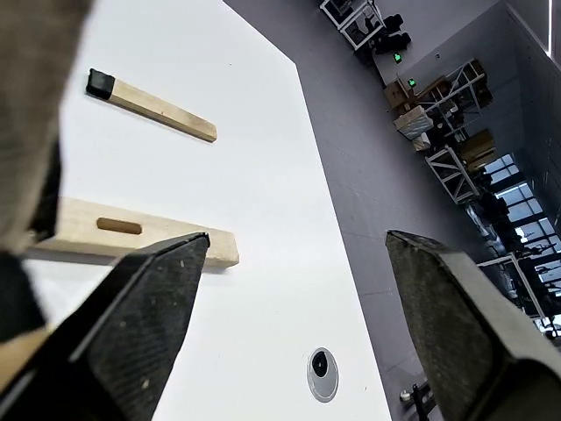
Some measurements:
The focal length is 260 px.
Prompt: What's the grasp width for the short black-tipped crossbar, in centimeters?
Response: 2.8 centimeters

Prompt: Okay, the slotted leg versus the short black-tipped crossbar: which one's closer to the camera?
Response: The slotted leg

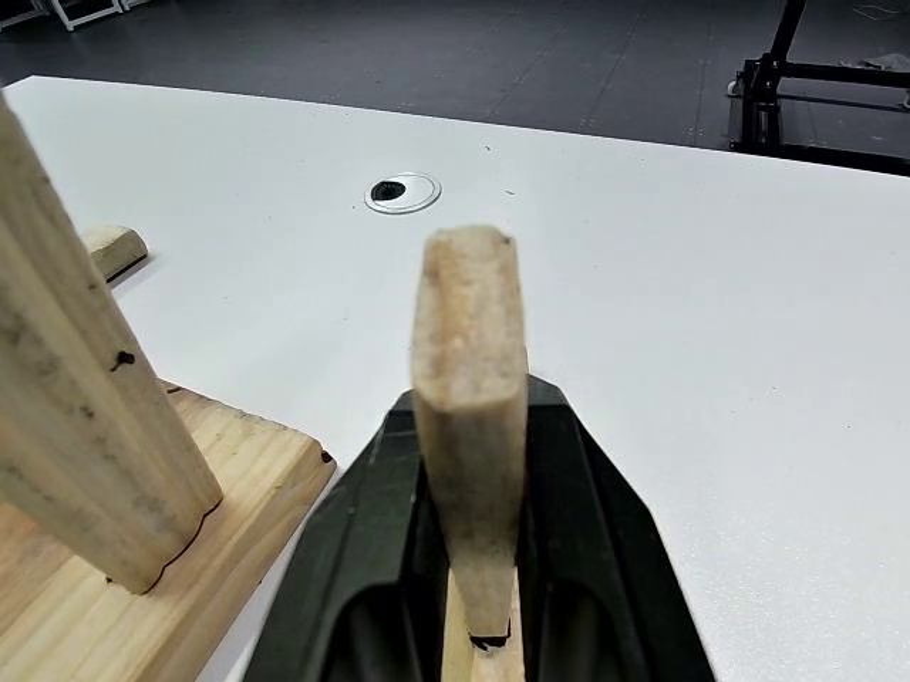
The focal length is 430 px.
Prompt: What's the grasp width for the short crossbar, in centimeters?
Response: 1.4 centimeters

